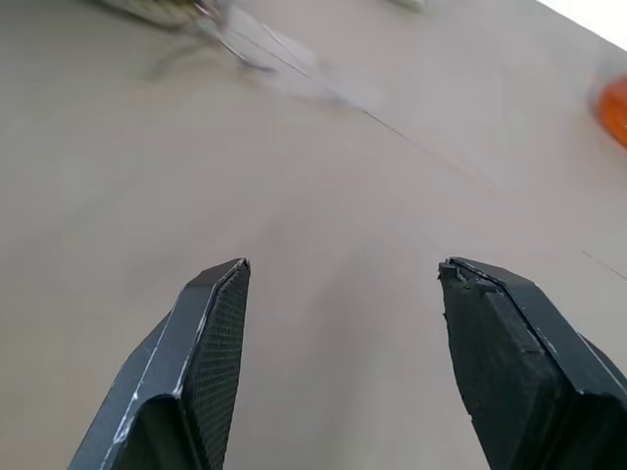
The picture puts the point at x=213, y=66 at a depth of 252 mm.
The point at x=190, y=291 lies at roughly 75 mm from the camera.
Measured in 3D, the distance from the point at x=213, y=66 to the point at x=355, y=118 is 102 mm.
